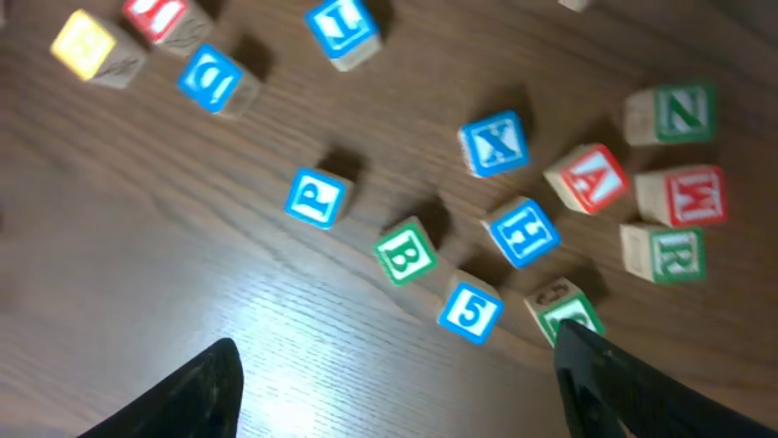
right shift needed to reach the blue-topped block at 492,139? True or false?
True.

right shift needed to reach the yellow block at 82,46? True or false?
False.

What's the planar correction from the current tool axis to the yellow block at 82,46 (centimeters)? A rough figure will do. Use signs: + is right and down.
-18, -7

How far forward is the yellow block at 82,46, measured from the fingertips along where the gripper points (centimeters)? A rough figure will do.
18

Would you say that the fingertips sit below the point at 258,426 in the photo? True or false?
False.

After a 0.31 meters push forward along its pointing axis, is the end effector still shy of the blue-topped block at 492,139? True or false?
False.

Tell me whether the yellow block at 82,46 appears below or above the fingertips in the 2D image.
Above.

